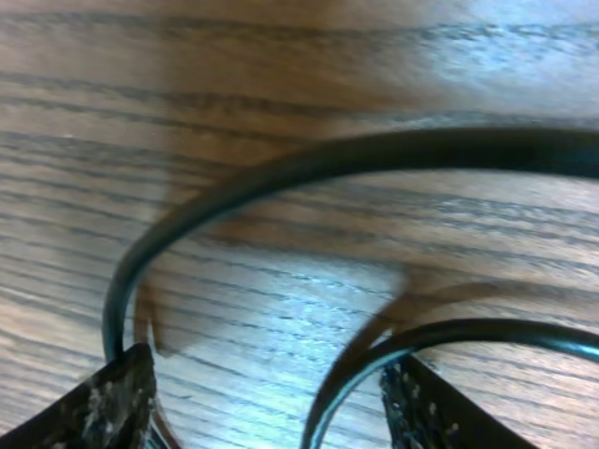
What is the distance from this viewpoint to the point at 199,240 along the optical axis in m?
0.086

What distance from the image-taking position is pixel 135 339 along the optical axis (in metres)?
0.099

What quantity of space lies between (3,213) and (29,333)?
3.4 centimetres

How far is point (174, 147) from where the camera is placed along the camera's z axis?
0.077 metres

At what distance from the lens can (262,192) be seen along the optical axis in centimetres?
8.0

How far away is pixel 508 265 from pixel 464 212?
0.015 meters

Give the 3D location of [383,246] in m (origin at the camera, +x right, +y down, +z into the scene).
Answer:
(0.017, 0.004, 0.084)

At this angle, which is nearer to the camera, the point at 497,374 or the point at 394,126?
the point at 394,126

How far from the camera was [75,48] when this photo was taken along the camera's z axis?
70mm

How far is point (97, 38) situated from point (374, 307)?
0.076 metres

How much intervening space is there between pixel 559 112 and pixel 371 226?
0.122ft

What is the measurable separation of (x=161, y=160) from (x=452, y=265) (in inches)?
2.46

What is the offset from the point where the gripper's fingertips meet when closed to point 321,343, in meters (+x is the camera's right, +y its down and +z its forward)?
(0.012, -0.006, 0.001)

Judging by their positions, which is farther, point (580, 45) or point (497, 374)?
point (497, 374)

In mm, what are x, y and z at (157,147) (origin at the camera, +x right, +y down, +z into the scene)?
(-28, -15, 77)

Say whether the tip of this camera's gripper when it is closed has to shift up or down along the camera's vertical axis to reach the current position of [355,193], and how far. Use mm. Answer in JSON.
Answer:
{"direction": "up", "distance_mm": 40}

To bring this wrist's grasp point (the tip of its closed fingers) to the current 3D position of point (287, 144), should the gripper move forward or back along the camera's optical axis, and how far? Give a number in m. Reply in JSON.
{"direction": "back", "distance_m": 0.019}

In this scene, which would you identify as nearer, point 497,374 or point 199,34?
point 199,34

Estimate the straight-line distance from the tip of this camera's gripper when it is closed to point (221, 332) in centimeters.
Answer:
1.4

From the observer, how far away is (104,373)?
0.073 metres

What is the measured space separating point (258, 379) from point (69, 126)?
0.073m

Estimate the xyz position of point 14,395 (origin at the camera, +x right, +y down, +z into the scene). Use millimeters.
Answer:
(-83, 50, 111)

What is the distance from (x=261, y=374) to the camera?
0.332 ft

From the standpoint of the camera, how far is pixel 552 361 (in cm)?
9.4

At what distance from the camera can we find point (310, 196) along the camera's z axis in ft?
0.263
